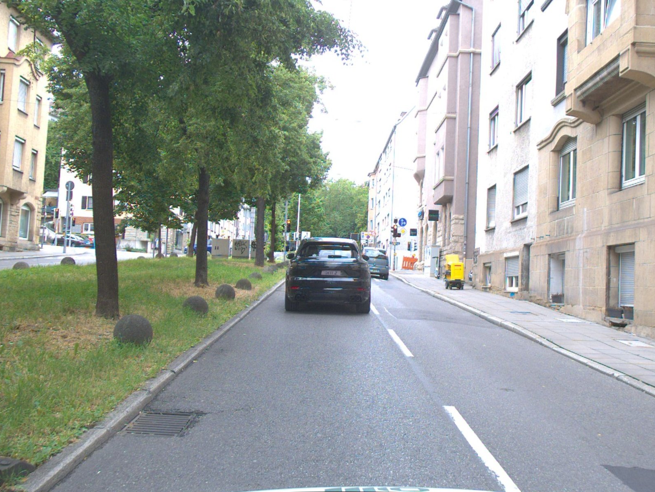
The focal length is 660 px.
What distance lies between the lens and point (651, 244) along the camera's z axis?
13.4 metres

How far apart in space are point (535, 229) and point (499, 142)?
6341 millimetres

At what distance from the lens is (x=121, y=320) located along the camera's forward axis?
10.3 meters

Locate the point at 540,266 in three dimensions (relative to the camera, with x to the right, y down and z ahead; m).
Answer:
(6.60, 0.61, 20.35)

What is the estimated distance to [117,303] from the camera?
10.4 meters

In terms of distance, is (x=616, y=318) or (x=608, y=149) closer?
(x=616, y=318)

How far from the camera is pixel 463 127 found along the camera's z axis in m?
35.0

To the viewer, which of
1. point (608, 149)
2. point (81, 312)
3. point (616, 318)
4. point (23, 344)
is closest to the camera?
point (23, 344)

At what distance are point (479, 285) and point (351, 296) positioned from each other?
15317mm

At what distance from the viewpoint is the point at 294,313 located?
1464 centimetres

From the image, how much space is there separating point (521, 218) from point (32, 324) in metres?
17.5

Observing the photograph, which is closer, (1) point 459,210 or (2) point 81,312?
(2) point 81,312

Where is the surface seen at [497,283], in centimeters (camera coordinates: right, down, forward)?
(657, 136, 2538)

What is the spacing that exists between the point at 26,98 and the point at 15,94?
167cm

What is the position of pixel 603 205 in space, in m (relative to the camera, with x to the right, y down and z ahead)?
(6.78, -0.95, 16.08)

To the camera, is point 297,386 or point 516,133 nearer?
point 297,386

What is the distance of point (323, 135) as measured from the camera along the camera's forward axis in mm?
42813

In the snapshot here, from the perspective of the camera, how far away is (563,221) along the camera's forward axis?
18781 mm

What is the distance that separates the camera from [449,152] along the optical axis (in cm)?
3562

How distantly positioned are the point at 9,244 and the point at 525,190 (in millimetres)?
29593

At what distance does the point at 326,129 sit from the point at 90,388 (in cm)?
3805

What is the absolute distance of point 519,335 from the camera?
13.8 metres

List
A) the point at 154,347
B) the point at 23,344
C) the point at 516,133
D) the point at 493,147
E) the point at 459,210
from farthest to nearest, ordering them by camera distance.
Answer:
the point at 459,210, the point at 493,147, the point at 516,133, the point at 154,347, the point at 23,344
